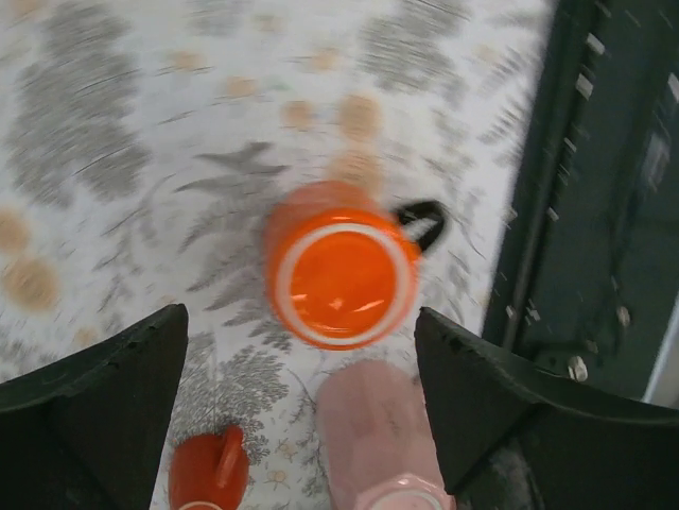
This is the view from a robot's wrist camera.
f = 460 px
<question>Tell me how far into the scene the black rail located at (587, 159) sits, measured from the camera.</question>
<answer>335 mm.</answer>
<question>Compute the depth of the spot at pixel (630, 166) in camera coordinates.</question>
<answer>339 mm.</answer>
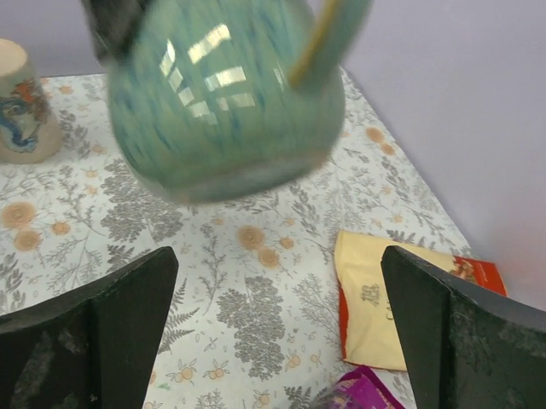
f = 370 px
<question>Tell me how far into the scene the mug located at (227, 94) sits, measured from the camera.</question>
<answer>130 mm.</answer>
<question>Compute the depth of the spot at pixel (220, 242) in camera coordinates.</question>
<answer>523 mm.</answer>
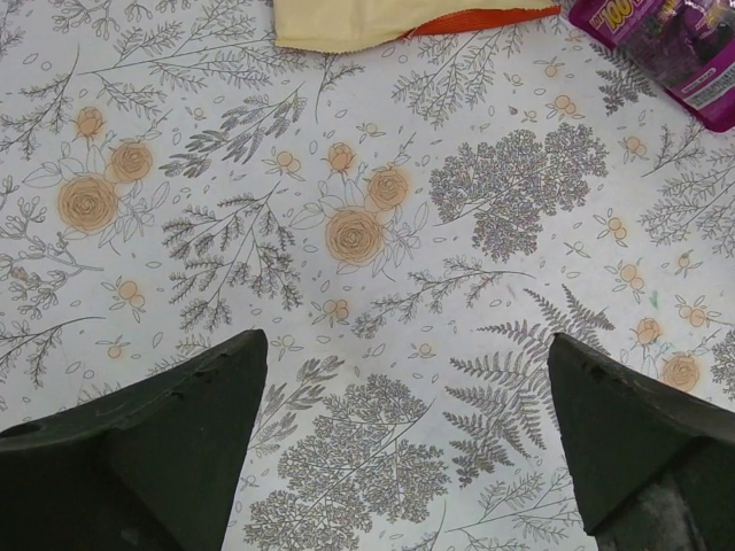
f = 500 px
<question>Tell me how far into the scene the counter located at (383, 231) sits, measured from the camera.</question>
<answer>345 mm.</answer>
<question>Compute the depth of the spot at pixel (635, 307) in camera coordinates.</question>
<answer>338 mm.</answer>
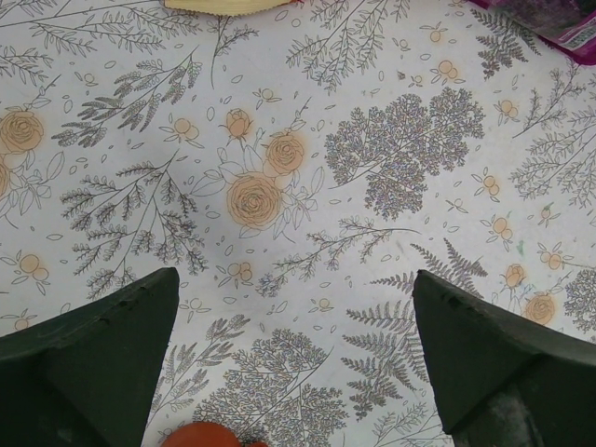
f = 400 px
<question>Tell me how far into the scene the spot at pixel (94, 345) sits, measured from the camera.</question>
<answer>89 mm.</answer>
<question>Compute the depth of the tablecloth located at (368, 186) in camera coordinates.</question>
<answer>302 mm.</answer>
